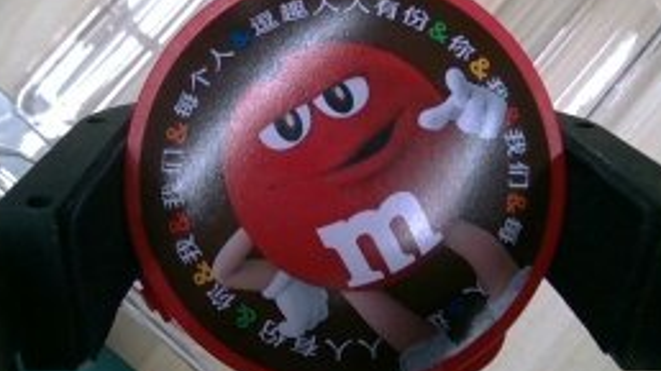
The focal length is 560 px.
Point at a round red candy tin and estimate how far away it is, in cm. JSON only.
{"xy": [347, 170], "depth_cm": 7.7}
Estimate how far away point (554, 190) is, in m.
0.079
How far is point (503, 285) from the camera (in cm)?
7.8
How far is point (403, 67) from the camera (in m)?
0.077
